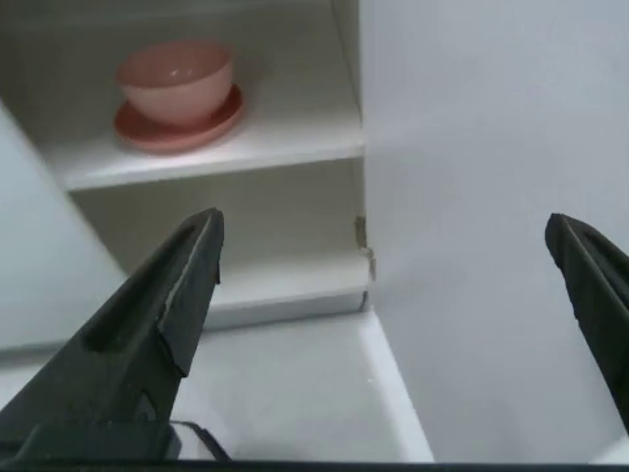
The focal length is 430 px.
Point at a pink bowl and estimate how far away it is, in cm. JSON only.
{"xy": [176, 74], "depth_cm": 59.7}
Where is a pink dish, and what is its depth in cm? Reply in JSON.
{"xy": [152, 137], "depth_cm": 53.3}
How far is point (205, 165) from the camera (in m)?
0.53
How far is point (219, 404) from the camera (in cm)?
74.6
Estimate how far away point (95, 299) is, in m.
0.65
